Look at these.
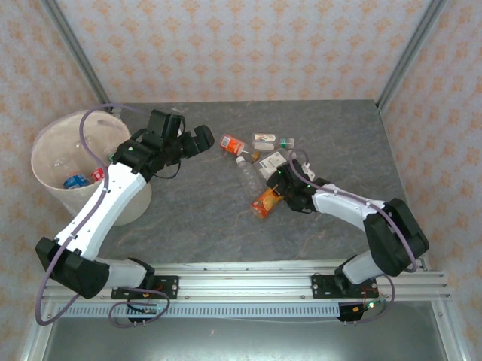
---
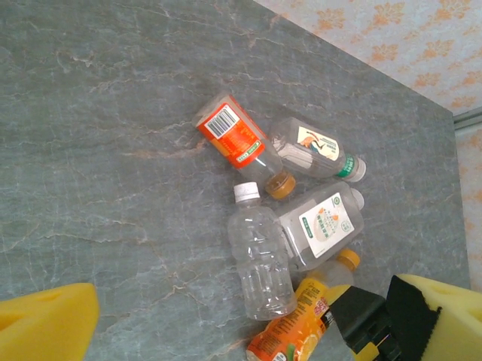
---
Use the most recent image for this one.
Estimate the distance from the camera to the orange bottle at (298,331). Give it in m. About 0.346 m.
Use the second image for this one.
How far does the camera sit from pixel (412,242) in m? About 0.569 m.
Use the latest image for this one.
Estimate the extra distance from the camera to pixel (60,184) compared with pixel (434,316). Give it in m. About 0.237 m.
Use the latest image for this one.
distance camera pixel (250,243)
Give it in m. About 0.349 m.
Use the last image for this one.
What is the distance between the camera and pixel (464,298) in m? About 0.072 m.
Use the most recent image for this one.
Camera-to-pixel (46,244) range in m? About 0.293 m.
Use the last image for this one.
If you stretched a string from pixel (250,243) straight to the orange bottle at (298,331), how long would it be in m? About 0.118 m.
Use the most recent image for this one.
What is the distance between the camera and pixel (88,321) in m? About 0.091 m.
